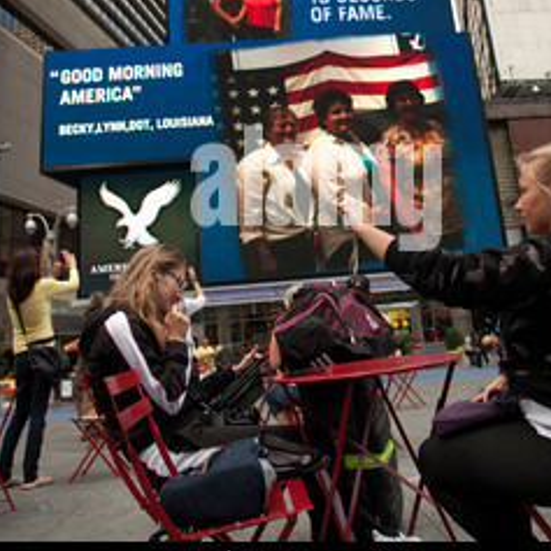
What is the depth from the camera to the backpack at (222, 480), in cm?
162.6
